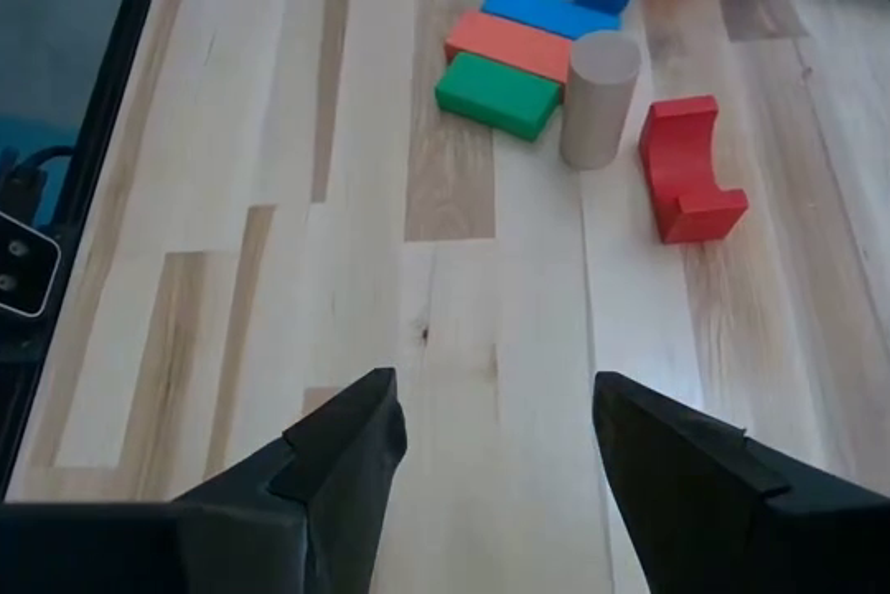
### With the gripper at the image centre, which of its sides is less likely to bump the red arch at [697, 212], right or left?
left

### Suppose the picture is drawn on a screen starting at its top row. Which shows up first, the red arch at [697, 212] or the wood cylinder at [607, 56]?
the wood cylinder

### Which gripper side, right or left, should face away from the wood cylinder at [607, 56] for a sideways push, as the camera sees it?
left

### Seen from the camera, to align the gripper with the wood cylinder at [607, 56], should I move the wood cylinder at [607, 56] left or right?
left

